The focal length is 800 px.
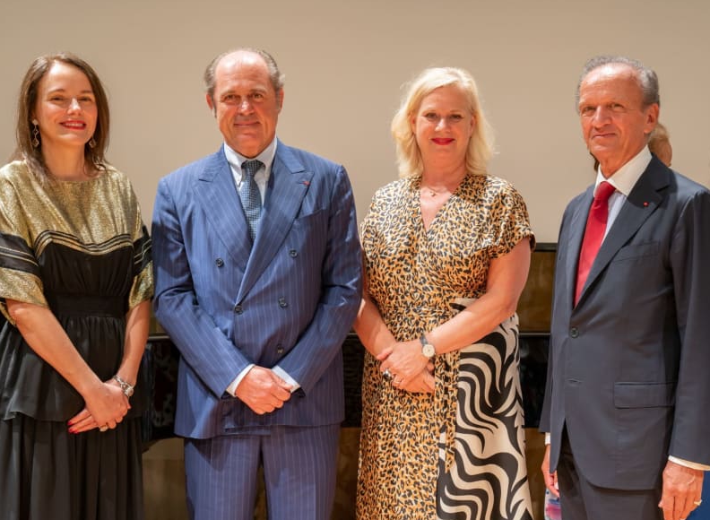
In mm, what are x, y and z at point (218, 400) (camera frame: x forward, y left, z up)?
(2509, 431, -442)

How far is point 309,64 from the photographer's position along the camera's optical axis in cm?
419

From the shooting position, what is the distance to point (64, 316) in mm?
2443

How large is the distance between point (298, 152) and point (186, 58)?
1572mm

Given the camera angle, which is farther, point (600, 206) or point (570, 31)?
point (570, 31)

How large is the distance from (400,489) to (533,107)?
96.6 inches

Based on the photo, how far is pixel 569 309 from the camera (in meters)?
2.26

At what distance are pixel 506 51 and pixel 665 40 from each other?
89 centimetres

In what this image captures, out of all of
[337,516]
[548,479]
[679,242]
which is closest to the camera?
[679,242]

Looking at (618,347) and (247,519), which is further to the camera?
(247,519)

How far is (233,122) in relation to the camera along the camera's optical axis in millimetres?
2659

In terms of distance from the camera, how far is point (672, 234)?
6.82ft

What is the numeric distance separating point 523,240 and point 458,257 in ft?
0.83

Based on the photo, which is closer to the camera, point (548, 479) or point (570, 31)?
point (548, 479)

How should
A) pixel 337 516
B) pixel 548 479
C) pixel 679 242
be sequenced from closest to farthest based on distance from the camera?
pixel 679 242 → pixel 548 479 → pixel 337 516

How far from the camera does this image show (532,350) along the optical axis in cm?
312

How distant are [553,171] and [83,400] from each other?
9.53 feet

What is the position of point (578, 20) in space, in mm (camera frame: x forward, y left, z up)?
(4341, -1209, 1296)

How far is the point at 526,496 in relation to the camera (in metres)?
2.68

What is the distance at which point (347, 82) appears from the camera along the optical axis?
422cm

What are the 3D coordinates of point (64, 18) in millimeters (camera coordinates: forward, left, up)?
(3945, 1436, 1196)

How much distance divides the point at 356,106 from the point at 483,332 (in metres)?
1.94

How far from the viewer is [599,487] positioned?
7.00 ft
